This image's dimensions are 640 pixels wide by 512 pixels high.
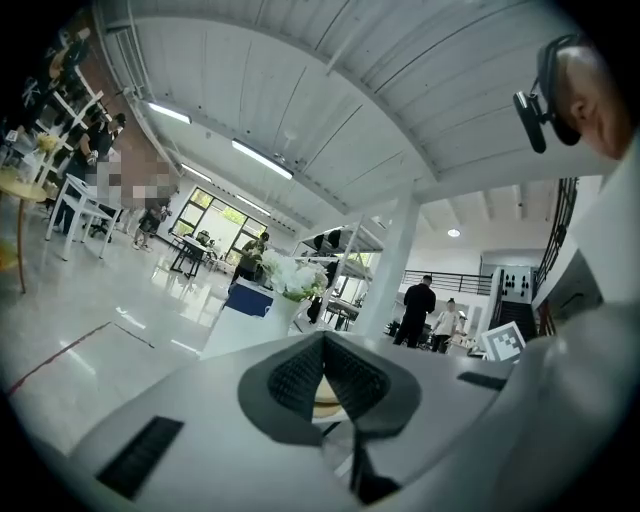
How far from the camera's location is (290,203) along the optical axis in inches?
161.79

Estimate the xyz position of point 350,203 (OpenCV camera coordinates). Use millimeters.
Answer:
(631, -1104, 3011)

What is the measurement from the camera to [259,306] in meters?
1.903

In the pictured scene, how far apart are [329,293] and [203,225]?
4.549m

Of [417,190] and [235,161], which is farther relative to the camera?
[235,161]

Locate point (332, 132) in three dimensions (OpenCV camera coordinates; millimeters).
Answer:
(162, -1634, 1655)

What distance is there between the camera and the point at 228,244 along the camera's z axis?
4154 mm

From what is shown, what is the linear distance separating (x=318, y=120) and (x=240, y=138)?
1.629 m

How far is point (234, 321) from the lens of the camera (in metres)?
0.589

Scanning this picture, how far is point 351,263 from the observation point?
1.671 m

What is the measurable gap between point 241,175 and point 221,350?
14.584 ft

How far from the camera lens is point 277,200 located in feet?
13.892

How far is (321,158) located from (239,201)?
129.13 inches

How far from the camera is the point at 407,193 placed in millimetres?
1787

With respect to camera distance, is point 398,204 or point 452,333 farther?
point 452,333

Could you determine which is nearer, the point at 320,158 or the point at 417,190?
the point at 417,190

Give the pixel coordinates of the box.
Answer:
[327,399]

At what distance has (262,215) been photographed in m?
4.491
